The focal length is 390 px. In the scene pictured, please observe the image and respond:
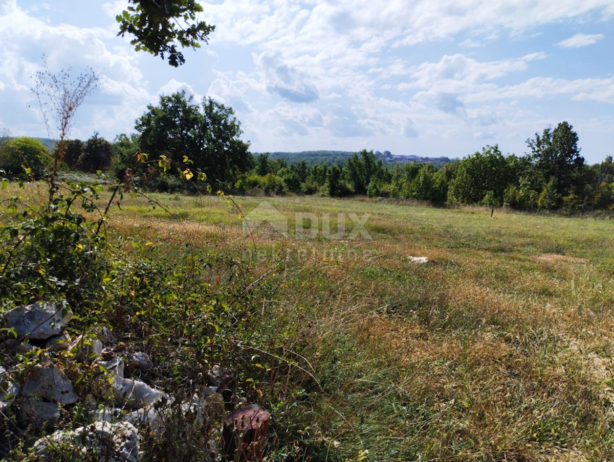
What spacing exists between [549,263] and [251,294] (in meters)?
10.6

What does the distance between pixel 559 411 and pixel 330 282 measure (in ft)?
11.5

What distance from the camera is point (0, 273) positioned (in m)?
2.45

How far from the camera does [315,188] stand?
59.9 meters

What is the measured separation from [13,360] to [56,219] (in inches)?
34.5

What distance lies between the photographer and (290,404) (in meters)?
2.88

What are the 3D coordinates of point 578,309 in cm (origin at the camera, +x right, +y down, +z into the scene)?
(453, 132, 645)

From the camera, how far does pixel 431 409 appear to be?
10.9ft

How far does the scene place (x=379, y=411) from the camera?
311 cm

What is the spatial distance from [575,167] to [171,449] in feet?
189

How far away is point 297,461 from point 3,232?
8.12ft

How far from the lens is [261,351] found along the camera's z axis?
3.11 metres

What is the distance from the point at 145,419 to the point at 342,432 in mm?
1326

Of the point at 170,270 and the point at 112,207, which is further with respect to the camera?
the point at 112,207

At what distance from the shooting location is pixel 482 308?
6.02 metres

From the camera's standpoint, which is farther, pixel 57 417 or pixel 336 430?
pixel 336 430

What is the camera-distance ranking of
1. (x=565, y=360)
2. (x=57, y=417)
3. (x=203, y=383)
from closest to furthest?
(x=57, y=417) → (x=203, y=383) → (x=565, y=360)

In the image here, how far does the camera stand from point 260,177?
213 ft

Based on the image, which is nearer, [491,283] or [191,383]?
[191,383]

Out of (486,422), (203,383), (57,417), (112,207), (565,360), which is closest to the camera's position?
(57,417)

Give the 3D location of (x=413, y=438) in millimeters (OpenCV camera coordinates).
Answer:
(760, 1477, 2756)

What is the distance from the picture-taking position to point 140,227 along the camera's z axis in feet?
27.9

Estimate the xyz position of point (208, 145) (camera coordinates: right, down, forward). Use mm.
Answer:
(-11562, -10000, 45438)
